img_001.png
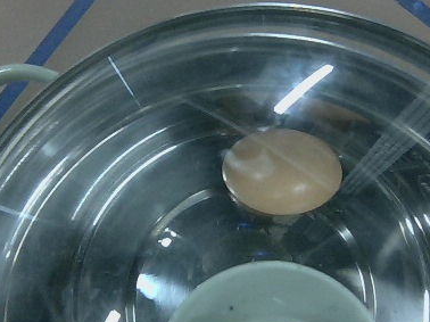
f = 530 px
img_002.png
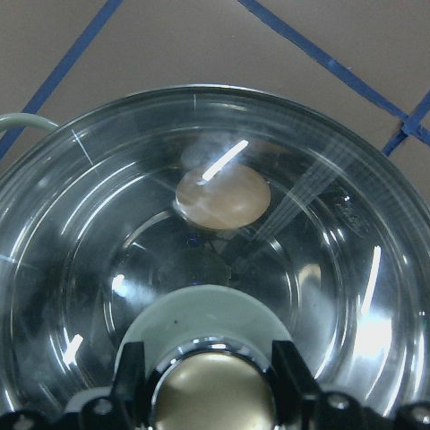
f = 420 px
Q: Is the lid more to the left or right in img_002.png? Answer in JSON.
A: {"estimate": "left"}
